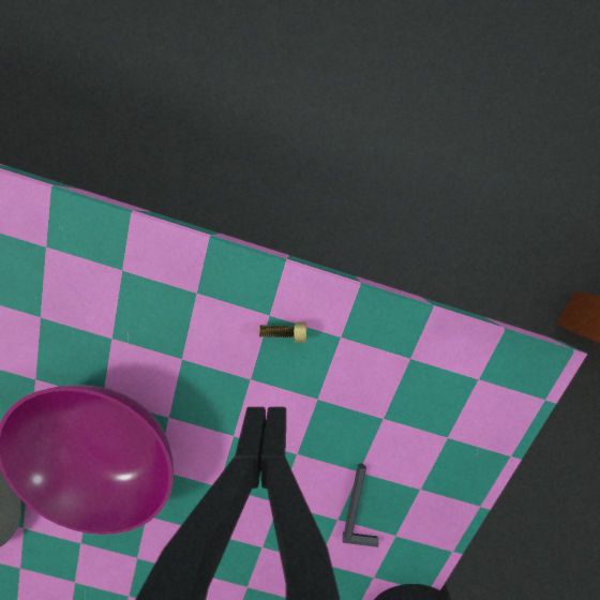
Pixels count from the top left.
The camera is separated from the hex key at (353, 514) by 26.7 cm.
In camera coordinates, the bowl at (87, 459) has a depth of 26.5 cm.
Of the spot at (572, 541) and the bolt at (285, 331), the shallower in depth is the bolt at (285, 331).
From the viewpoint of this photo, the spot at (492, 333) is 22.6 cm away.
